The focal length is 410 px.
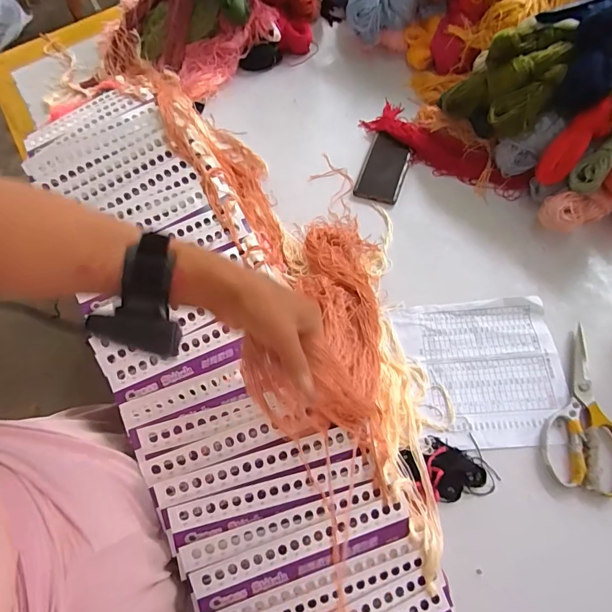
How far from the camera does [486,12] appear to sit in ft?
2.337

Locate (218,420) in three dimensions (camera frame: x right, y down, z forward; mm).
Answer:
(-100, 131, 471)

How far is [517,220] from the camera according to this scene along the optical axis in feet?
2.208

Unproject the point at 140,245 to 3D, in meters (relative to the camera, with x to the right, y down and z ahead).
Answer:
(-0.129, -0.047, 0.322)

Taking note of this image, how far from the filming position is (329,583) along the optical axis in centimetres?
42.8

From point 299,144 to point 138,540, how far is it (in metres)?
0.676

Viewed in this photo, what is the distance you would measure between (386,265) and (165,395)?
37.8cm

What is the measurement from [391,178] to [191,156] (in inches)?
12.98

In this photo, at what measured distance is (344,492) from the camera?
462 mm

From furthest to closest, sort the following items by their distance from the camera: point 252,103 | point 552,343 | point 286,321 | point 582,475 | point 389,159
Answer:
point 252,103 → point 389,159 → point 552,343 → point 582,475 → point 286,321

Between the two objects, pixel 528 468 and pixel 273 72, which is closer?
pixel 528 468

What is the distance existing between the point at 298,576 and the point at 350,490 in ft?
0.330

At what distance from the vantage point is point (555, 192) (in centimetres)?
64.0

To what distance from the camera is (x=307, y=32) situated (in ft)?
2.744

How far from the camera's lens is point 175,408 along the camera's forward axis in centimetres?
47.9

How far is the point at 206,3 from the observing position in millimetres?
794

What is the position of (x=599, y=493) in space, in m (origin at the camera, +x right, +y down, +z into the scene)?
(0.354, 0.227, 0.499)

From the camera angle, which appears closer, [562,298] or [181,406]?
[181,406]

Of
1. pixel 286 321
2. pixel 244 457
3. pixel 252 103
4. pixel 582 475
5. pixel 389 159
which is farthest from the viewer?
pixel 252 103

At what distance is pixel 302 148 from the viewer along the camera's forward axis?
2.557 feet

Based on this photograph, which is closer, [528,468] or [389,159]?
[528,468]

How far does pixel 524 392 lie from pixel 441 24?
0.683m

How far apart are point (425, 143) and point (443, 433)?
48.7 centimetres
